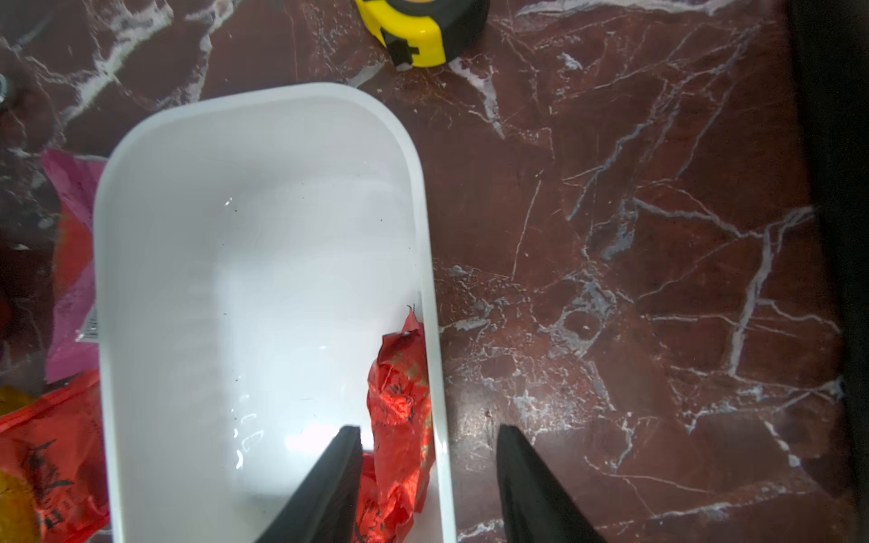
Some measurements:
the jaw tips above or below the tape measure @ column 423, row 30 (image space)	below
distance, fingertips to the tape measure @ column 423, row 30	18.5 centimetres
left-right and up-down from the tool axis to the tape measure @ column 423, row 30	left: 0.3 centimetres, up: 12.1 centimetres
